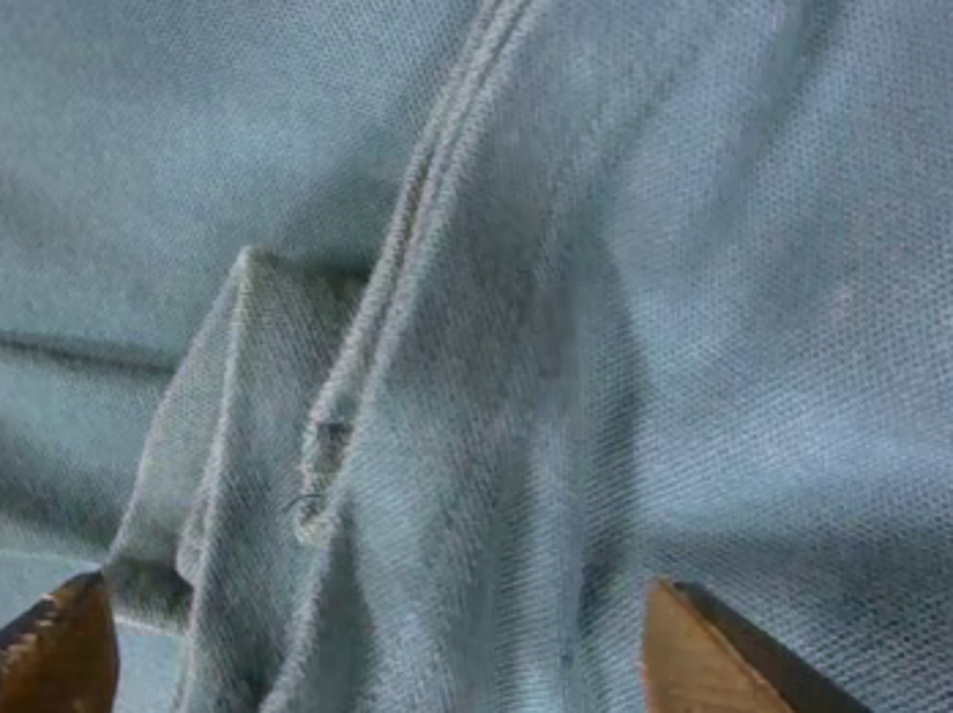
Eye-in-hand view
[request] Should the hand be moved left or right to match up with the cloth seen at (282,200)? Format: JSON
[reply] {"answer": "left"}
[request] Compute the depth of the cloth in camera coordinates. Give it in inches. A rough figure will do. Format: JSON
[reply] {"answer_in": 7}
